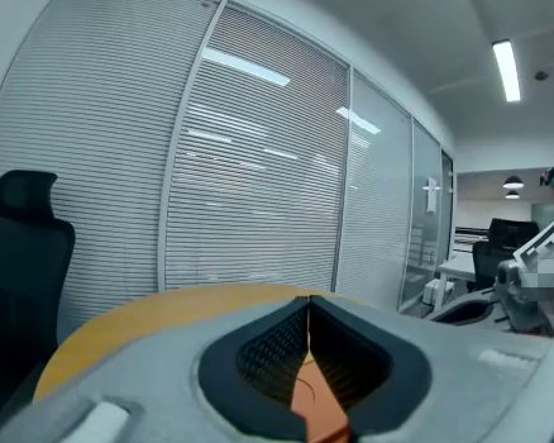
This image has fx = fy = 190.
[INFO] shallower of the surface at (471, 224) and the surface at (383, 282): surface at (383, 282)
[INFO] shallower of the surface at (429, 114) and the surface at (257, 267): surface at (257, 267)
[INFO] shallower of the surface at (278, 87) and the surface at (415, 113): surface at (278, 87)
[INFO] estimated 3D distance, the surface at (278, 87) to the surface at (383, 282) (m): 1.91
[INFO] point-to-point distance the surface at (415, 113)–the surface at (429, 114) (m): 0.55
